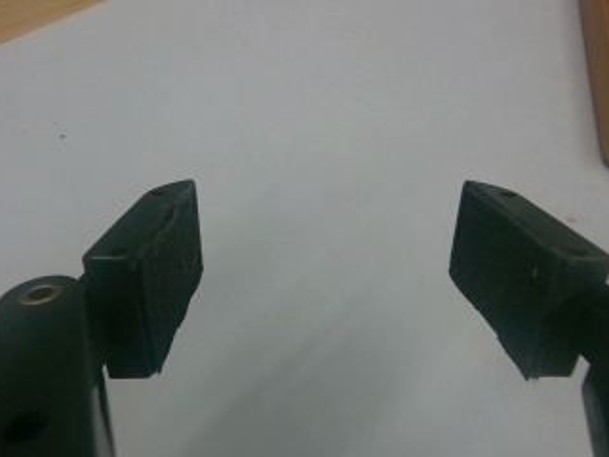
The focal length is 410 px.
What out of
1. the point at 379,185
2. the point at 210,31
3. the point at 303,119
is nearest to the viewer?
the point at 379,185

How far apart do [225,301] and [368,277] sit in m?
0.064

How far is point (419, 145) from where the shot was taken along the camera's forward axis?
229 mm

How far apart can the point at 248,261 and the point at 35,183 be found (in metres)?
0.116

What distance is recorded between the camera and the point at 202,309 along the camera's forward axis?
172 millimetres

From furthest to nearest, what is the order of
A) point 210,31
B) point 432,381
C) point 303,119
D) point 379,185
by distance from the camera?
1. point 210,31
2. point 303,119
3. point 379,185
4. point 432,381

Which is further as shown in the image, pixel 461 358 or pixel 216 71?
pixel 216 71

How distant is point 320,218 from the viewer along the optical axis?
200 mm

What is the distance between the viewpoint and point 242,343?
0.544 ft

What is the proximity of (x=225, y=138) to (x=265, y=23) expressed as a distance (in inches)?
4.51

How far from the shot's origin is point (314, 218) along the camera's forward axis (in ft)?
0.656

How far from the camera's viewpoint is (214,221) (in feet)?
0.643

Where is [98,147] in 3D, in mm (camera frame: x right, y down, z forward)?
(-110, -43, 217)

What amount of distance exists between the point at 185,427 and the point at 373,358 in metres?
0.076

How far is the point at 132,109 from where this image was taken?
234 mm

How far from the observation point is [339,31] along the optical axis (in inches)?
11.30

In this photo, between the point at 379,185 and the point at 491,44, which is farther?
the point at 491,44

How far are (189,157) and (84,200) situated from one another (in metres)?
0.055

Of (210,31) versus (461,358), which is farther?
(210,31)

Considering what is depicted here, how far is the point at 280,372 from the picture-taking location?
0.161m

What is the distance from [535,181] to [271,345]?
162mm

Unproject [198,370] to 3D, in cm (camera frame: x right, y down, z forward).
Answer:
(-4.1, 5.5, 15.9)

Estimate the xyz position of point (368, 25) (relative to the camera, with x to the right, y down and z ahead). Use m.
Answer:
(0.045, -0.145, 0.293)
